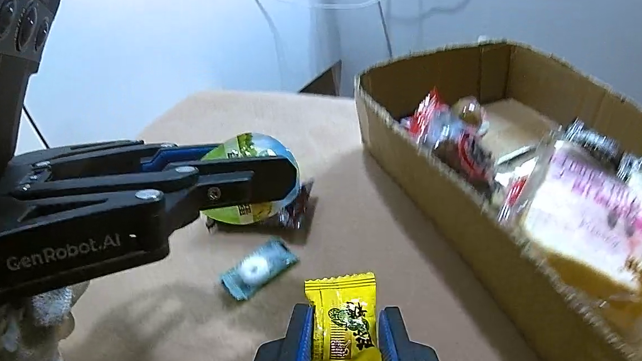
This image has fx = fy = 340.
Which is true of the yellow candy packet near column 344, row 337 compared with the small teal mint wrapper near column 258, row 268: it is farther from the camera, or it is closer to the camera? closer
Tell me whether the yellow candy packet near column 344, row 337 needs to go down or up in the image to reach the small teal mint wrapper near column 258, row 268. up
